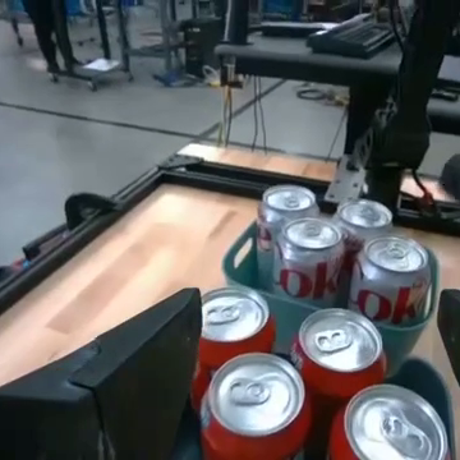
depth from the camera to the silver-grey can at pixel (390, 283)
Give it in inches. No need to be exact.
13 in
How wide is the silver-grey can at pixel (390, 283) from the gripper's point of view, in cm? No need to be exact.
6 cm
